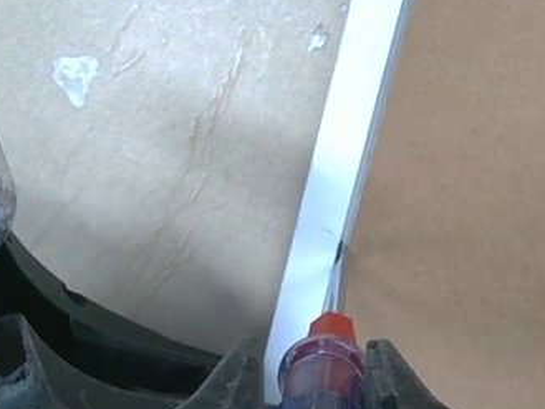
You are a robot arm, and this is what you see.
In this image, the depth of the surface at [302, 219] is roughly 23.7 centimeters.
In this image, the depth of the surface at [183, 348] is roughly 22.1 centimeters.
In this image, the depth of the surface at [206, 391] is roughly 11.0 centimeters.
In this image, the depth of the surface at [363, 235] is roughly 23.3 centimeters.
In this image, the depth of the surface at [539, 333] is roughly 22.1 centimeters.
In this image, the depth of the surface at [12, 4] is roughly 26.1 centimeters.
